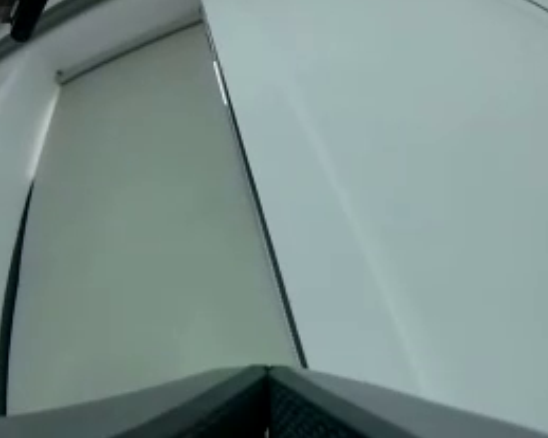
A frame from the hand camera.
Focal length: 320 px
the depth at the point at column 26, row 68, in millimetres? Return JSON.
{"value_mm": 1004}
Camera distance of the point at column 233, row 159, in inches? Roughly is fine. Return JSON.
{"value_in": 31}
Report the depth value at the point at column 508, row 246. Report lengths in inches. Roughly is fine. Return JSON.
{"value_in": 12}
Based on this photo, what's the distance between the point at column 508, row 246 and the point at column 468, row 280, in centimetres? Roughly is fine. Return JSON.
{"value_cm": 7}
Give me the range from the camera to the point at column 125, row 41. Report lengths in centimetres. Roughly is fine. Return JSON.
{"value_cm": 122}
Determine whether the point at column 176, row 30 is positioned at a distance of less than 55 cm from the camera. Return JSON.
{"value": false}
